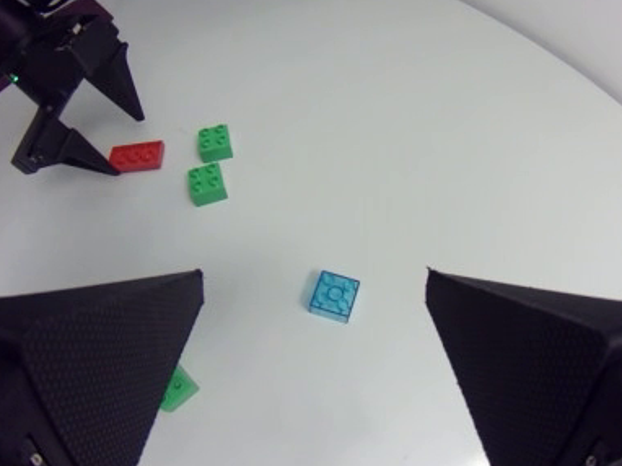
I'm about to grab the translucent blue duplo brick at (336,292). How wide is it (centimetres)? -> 3.1 cm, roughly.
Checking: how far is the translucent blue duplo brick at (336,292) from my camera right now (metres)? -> Approximately 0.271 m.
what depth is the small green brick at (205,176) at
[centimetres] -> It's roughly 33.4 cm from the lens.
